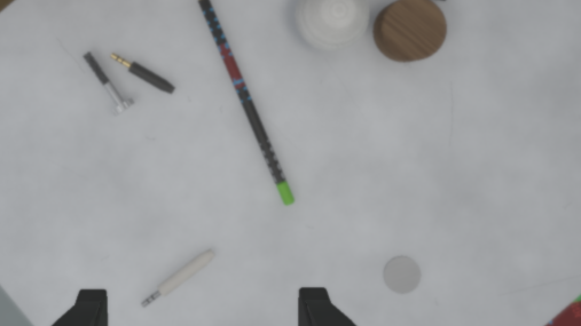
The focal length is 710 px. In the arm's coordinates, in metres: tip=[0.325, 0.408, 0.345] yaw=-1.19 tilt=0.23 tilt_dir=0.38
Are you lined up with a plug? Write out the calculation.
Plug: pixel (181, 276)
Going straight down, the gripper lands at: (201, 173)
Offset right in the picture ≈ -0.012 m
Offset up in the picture ≈ -0.060 m
Picture right, in the arm's axes = (cos(yaw), sin(yaw)) = (cos(-1.19), sin(-1.19)) = (0.372, -0.928)
Picture up, in the arm's axes = (-sin(yaw), cos(yaw)) = (0.928, 0.372)
Move = offset right * picture right + offset up * picture up = -0.012 * (0.372, -0.928) + (-0.060) * (0.928, 0.372) = (-0.060, -0.011) m
Goal = tip + move = (0.325, 0.408) + (-0.060, -0.011) = (0.265, 0.397) m
Length of the move = sqrt((-0.060)^2 + (-0.011)^2) = 0.061 m
Lined up (within 0.02 m)? 0.061 >= 0.02, so no
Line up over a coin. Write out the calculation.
Coin: pixel (401, 275)
Going straight down, the gripper lands at: (201, 173)
Offset right in the picture ≈ 0.121 m
Offset up in the picture ≈ -0.061 m
Picture right, in the arm's axes = (cos(yaw), sin(yaw)) = (cos(-1.19), sin(-1.19)) = (0.372, -0.928)
Picture up, in the arm's axes = (-sin(yaw), cos(yaw)) = (0.928, 0.372)
Move = offset right * picture right + offset up * picture up = 0.121 * (0.372, -0.928) + (-0.061) * (0.928, 0.372) = (-0.012, -0.135) m
Goal = tip + move = (0.325, 0.408) + (-0.012, -0.135) = (0.313, 0.273) m
Length of the move = sqrt((-0.012)^2 + (-0.135)^2) = 0.136 m
Lined up already (within 0.02 m)? 0.136 >= 0.02, so no
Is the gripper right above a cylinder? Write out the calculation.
Cylinder: pixel (409, 29)
Going straight down, the gripper lands at: (201, 173)
Offset right in the picture ≈ 0.122 m
Offset up in the picture ≈ 0.086 m
Picture right, in the arm's axes = (cos(yaw), sin(yaw)) = (cos(-1.19), sin(-1.19)) = (0.372, -0.928)
Picture up, in the arm's axes = (-sin(yaw), cos(yaw)) = (0.928, 0.372)
Move = offset right * picture right + offset up * picture up = 0.122 * (0.372, -0.928) + 0.086 * (0.928, 0.372) = (0.125, -0.081) m
Goal = tip + move = (0.325, 0.408) + (0.125, -0.081) = (0.450, 0.327) m
Length of the move = sqrt(0.125^2 + (-0.081)^2) = 0.149 m
Lined up (within 0.02 m)? 0.149 >= 0.02, so no
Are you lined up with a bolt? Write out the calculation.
Bolt: pixel (108, 86)
Going straight down, the gripper lands at: (201, 173)
Offset right in the picture ≈ -0.056 m
Offset up in the picture ≈ 0.055 m
Picture right, in the arm's axes = (cos(yaw), sin(yaw)) = (cos(-1.19), sin(-1.19)) = (0.372, -0.928)
Picture up, in the arm's axes = (-sin(yaw), cos(yaw)) = (0.928, 0.372)
Move = offset right * picture right + offset up * picture up = -0.056 * (0.372, -0.928) + 0.055 * (0.928, 0.372) = (0.030, 0.072) m
Goal = tip + move = (0.325, 0.408) + (0.030, 0.072) = (0.355, 0.480) m
Length of the move = sqrt(0.030^2 + 0.072^2) = 0.078 m
Lined up (within 0.02 m)? 0.078 >= 0.02, so no
